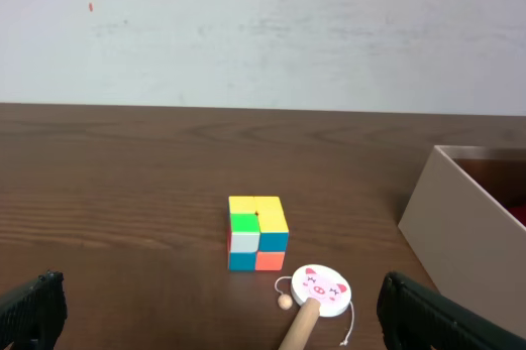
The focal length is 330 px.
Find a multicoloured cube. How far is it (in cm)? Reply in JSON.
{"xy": [258, 233], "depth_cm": 27.9}
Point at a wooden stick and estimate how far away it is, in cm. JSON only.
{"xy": [297, 336], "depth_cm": 24.2}
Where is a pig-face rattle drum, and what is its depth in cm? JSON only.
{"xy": [321, 290], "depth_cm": 27.7}
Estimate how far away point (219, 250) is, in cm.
32.6
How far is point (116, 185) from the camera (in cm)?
41.1
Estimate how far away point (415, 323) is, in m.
0.081
